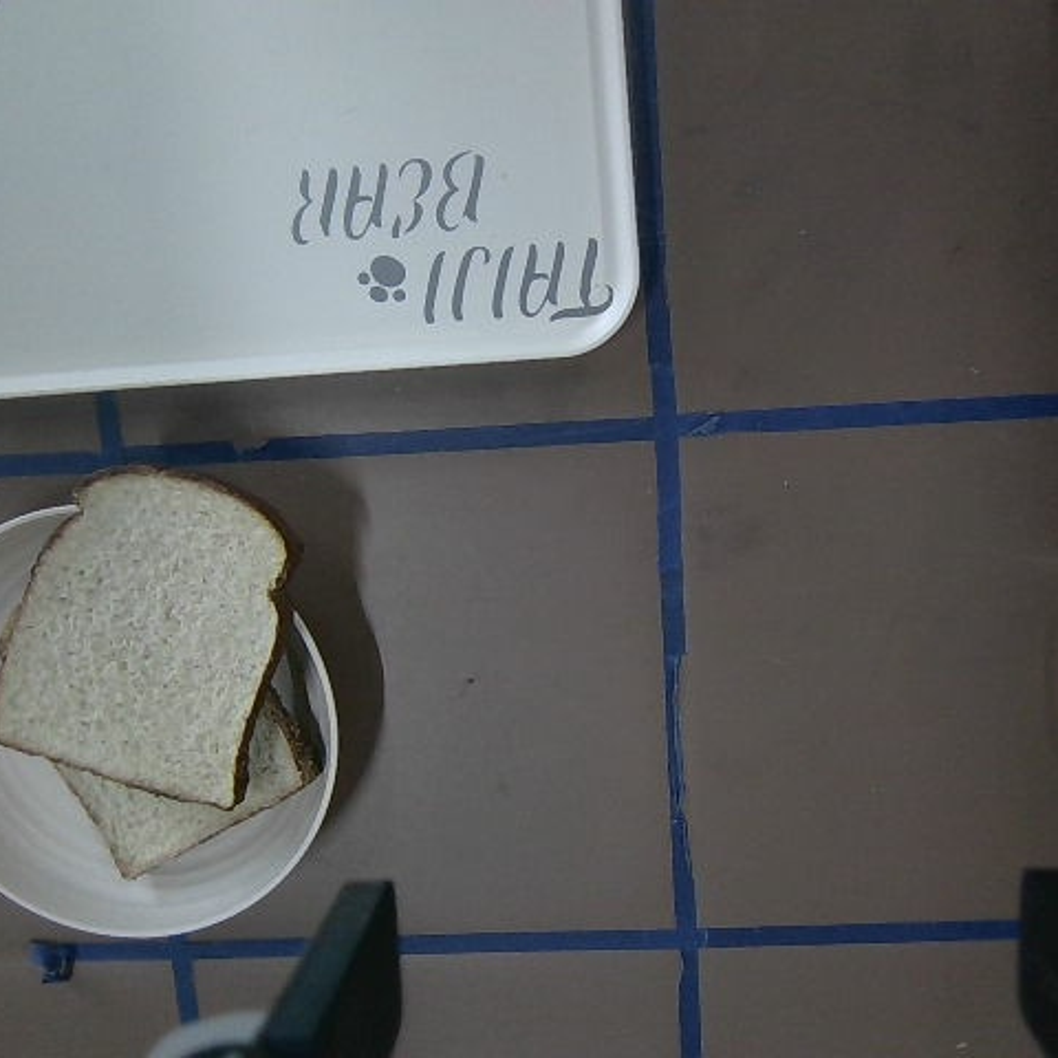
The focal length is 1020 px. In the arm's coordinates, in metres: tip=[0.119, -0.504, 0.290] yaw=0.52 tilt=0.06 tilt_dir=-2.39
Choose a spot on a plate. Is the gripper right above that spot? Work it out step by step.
Plate: at (1, 805)
Spot straight below the gripper: (695, 589)
Gap right in the picture ≈ -0.325 m
Gap up in the picture ≈ -0.097 m
Picture right, in the arm's axes = (cos(yaw), sin(yaw)) = (cos(0.52), sin(0.52)) = (0.868, 0.497)
Picture up, in the arm's axes = (-sin(yaw), cos(yaw)) = (-0.497, 0.868)
Move = gap right × picture right + gap up × picture up = -0.325 × (0.868, 0.497) + (-0.097) × (-0.497, 0.868) = (-0.234, -0.246) m
New position = tip + move = (0.119, -0.504) + (-0.234, -0.246) = (-0.115, -0.750) m
Distance to move = √((-0.234)² + (-0.246)²) = 0.340 m
Lined up (within 0.02 m)? 0.340 ≥ 0.02, so no
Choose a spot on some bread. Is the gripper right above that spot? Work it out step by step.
Bread: at (139, 651)
Spot straight below the gripper: (695, 589)
Gap right in the picture ≈ -0.229 m
Gap up in the picture ≈ -0.015 m
Picture right, in the arm's axes = (cos(yaw), sin(yaw)) = (cos(0.52), sin(0.52)) = (0.868, 0.497)
Picture up, in the arm's axes = (-sin(yaw), cos(yaw)) = (-0.497, 0.868)
Move = gap right × picture right + gap up × picture up = -0.229 × (0.868, 0.497) + (-0.015) × (-0.497, 0.868) = (-0.191, -0.127) m
New position = tip + move = (0.119, -0.504) + (-0.191, -0.127) = (-0.072, -0.631) m
Distance to move = √((-0.191)² + (-0.127)²) = 0.229 m
Lined up (within 0.02 m)? 0.229 ≥ 0.02, so no
